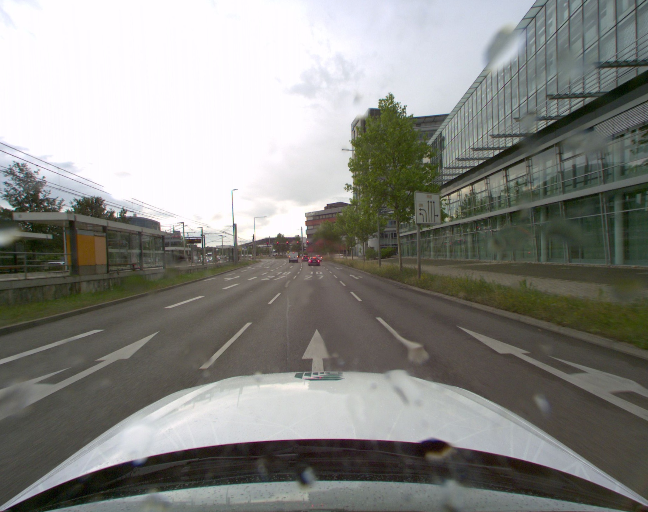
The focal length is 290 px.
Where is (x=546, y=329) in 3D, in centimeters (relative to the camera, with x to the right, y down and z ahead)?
(451, 149, 616)

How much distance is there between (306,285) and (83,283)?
34.2 ft

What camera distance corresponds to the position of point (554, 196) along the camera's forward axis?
1938 centimetres

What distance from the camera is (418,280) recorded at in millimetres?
15770

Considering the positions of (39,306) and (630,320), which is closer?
(630,320)

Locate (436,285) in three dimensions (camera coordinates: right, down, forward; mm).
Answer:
(4785, 1247, 12795)

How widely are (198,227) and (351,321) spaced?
29.5m

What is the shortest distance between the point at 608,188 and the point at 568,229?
11.8 ft

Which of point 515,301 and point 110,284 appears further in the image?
point 110,284

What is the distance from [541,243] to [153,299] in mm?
25473

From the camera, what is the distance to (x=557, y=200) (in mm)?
19186

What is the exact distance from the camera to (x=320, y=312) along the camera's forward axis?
27.7 feet

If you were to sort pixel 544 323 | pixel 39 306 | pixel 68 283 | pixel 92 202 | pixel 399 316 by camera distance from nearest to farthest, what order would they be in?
pixel 544 323
pixel 399 316
pixel 39 306
pixel 68 283
pixel 92 202

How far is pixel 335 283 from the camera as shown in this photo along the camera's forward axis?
17.9 metres

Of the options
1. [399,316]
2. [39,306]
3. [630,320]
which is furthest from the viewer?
[39,306]

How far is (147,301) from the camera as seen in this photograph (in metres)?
11.2

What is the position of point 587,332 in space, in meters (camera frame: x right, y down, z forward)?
(4.64, 1.35, 5.37)

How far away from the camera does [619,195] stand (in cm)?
1627

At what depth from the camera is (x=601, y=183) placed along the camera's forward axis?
53.5ft

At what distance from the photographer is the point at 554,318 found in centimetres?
615

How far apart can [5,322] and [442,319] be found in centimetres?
1056

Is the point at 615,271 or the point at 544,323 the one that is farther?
the point at 615,271

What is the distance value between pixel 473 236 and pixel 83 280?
1296 inches
